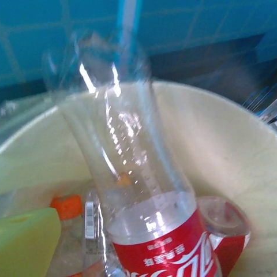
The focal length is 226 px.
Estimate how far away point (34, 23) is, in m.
0.132
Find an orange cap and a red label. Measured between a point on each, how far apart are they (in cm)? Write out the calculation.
Orange cap: pixel (68, 205), depth ≈ 23.0 cm
Red label: pixel (161, 252), depth ≈ 12.3 cm
Gap in the image plane ≈ 9.9 cm
Depth gap = 23.0 - 12.3 = 10.7 cm
Straight-line distance = sqrt(gap in the image plane^2 + depth gap^2) = sqrt(9.9^2 + 10.7^2) = 14.6 cm
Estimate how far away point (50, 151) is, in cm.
17.7
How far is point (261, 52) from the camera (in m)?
0.319
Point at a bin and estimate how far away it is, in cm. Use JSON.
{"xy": [248, 150], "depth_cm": 21.9}
